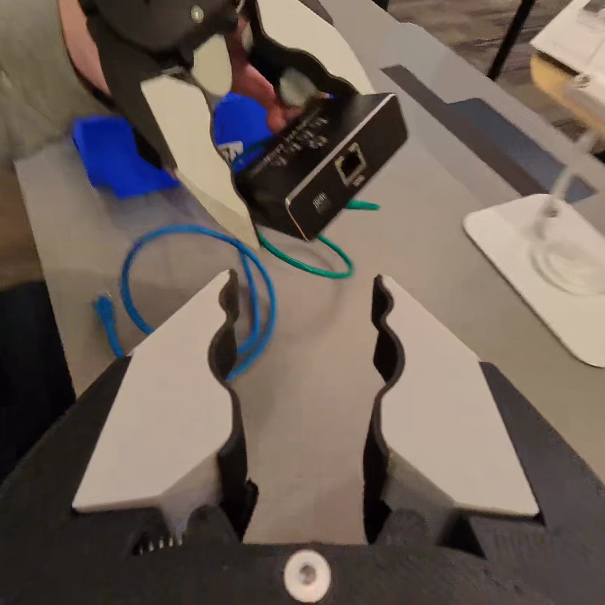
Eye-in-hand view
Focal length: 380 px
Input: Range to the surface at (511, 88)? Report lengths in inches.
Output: 83.5 in
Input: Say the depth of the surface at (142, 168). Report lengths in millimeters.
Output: 426 mm
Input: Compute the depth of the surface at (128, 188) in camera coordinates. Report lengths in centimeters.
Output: 43.5 cm
